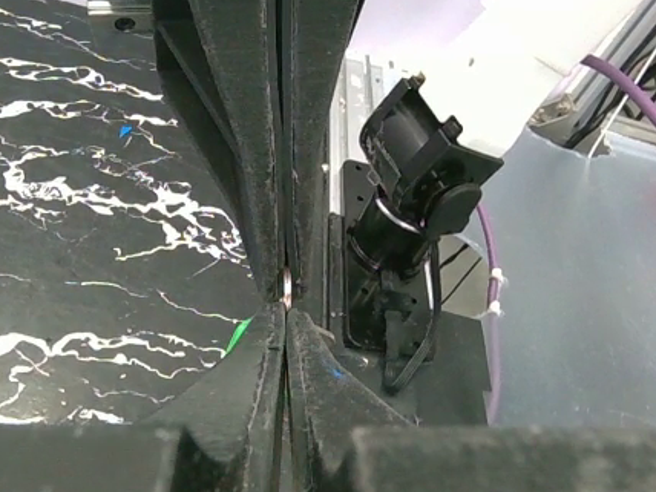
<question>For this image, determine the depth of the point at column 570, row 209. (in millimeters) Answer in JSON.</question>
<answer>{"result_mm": 640}</answer>
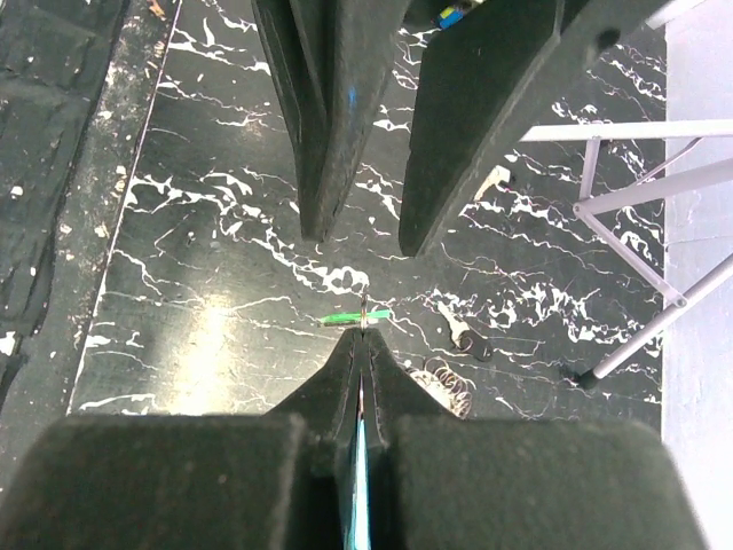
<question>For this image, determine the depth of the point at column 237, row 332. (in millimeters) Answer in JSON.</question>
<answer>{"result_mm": 343}</answer>
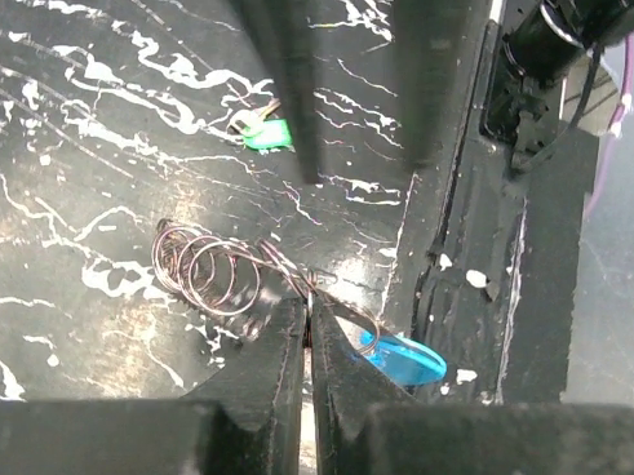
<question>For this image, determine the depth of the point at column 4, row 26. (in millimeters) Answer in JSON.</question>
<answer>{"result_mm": 370}</answer>
